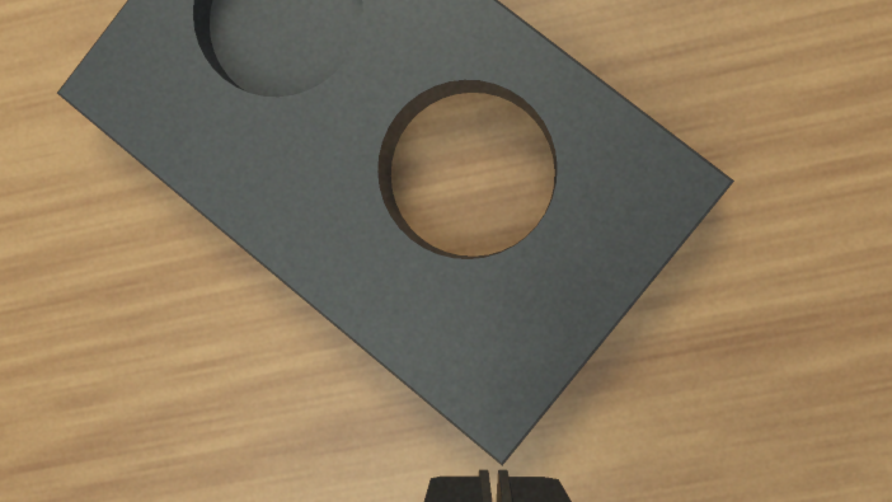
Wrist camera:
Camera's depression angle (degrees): 84
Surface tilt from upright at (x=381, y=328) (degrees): 90
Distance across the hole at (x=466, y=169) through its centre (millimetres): 27
